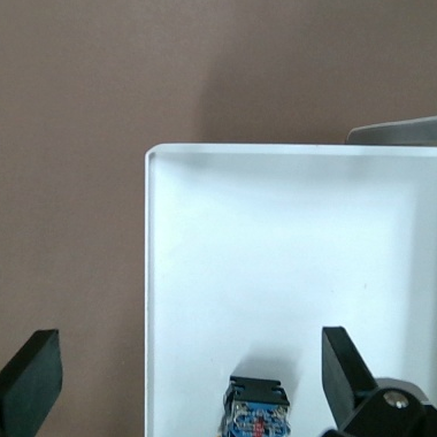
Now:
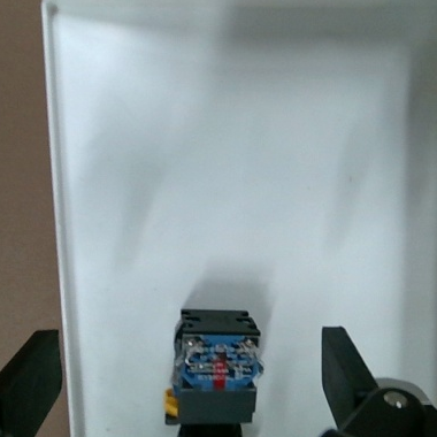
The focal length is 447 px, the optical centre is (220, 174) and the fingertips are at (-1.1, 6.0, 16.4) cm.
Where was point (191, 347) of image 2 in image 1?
[238, 410]
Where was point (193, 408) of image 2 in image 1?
out of view
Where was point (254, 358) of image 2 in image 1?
[284, 422]
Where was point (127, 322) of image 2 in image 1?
[189, 382]
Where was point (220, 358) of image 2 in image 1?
[259, 420]
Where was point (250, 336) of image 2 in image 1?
[281, 405]
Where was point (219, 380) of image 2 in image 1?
[257, 436]
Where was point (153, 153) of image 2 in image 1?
[217, 261]
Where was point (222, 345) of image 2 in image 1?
[261, 411]
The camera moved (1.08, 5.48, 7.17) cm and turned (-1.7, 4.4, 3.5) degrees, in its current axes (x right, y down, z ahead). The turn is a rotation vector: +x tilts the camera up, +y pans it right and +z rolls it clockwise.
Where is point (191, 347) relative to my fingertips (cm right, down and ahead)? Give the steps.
Match in image 1: (238, 410)
Lens distortion: small
Corrected for the turn = (238, 410) rotated by (1.7, -4.4, -3.5) degrees = (217, 393)
Shift in y = 393 - 347 = 46 px
Pixels from centre = 393 - 174 = 219 px
Depth = (focal length × move down - pixels from centre × move ahead) / shift = (447 × 5.48 - 219 × 7.17) / 46 = (2449.56 - 1570.23) / 46 = 879.33 / 46 = 19.1 cm
Right of the camera = (x - centre x) × depth / focal length = (191 - 220) × 19.1 / 447 = -1.2 cm
Down from the camera = (y - centre y) × depth / focal length = (347 - 174) × 19.1 / 447 = 7.4 cm
From the fingertips = (right, down, depth) - fingertips = (-1.2, 7.4, 19.1) - (-1.1, 6.0, 16.4) = (-0.1, 1.4, 2.7) cm
Is that point where the fingertips would close? no
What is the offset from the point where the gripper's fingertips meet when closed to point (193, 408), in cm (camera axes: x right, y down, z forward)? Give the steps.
Match in image 1: out of view, so can't triangulate
Estimated depth ≈ 18.2 cm
Right of the camera ≈ -1.1 cm
Down from the camera ≈ 9.7 cm
From the fingertips = (right, down, depth) - fingertips = (-1.1, 9.7, 18.2) - (-1.1, 6.0, 16.4) = (0.0, 3.7, 1.8) cm
Is that point where the fingertips would close? no
